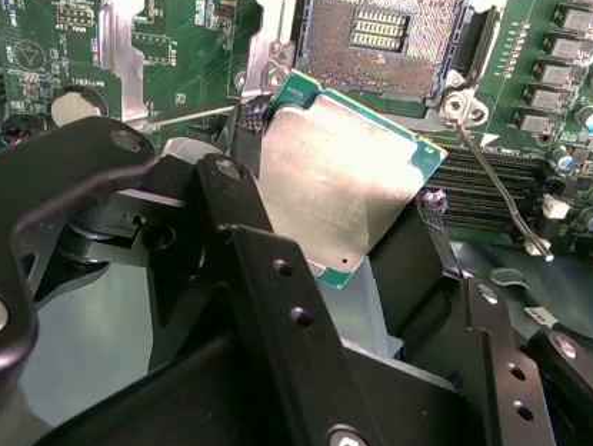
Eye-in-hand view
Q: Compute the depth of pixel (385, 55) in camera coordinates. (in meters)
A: 0.212
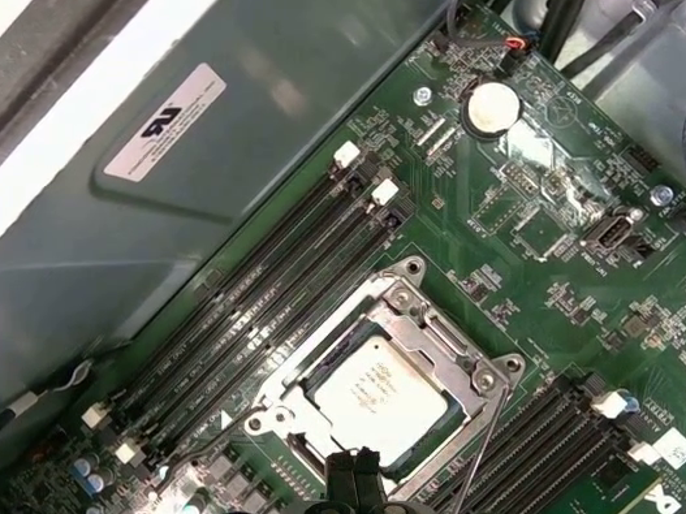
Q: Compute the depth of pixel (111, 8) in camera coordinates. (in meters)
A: 0.066
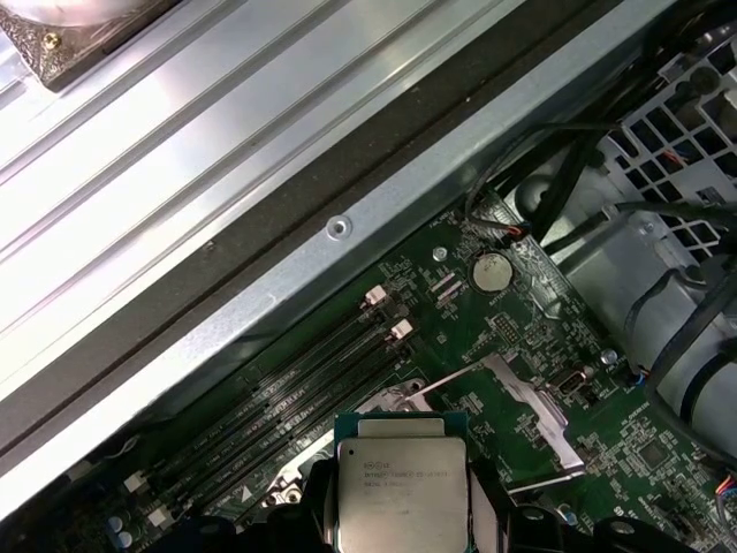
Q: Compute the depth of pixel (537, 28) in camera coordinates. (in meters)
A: 0.094
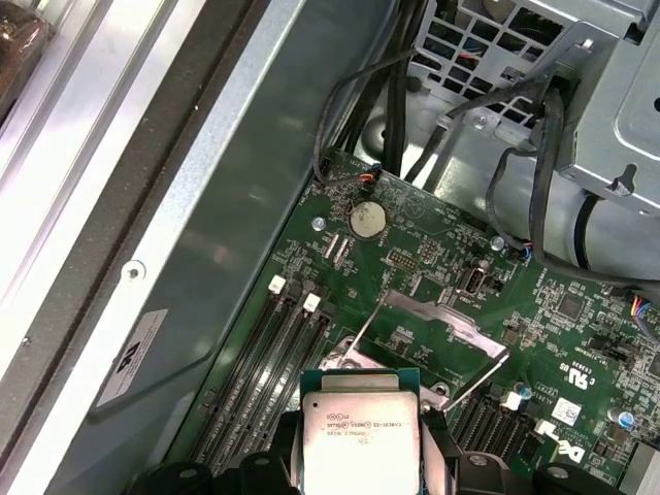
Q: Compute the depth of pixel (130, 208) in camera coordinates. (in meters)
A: 0.082
